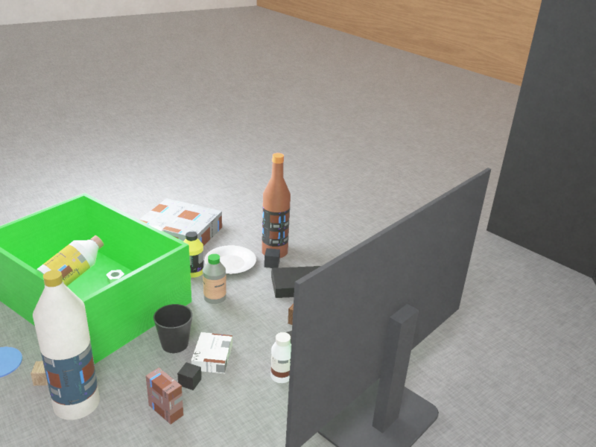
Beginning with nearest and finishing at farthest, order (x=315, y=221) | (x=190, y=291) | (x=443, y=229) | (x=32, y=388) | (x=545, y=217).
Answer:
(x=443, y=229) < (x=32, y=388) < (x=190, y=291) < (x=545, y=217) < (x=315, y=221)

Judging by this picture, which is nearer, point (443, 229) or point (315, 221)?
point (443, 229)

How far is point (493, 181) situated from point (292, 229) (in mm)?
859

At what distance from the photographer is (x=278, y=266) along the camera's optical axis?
1625 millimetres

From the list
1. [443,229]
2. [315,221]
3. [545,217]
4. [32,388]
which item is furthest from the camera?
[315,221]

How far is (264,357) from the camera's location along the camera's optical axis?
131.8 cm

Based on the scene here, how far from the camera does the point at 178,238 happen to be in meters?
1.659

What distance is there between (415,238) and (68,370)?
67.2 cm

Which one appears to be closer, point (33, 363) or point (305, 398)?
point (305, 398)

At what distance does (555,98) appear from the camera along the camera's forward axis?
157.7cm

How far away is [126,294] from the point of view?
50.40 inches

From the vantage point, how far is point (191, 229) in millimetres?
1675

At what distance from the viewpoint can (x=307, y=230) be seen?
5.959ft

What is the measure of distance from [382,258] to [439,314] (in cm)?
35.4

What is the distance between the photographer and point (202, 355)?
127.0cm

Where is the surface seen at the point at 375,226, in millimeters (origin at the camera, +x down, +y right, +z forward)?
(8, 247, 1862)

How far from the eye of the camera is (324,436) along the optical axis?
112.8 cm

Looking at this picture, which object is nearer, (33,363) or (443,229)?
(443,229)

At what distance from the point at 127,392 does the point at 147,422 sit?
0.097 metres

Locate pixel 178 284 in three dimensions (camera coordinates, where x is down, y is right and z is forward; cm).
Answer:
(14.8, -28.8, 141.4)

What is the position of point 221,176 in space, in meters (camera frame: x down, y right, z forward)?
(-0.168, -0.275, 2.119)

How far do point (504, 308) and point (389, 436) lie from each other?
0.561 m

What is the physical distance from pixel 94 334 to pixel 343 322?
61.2 centimetres
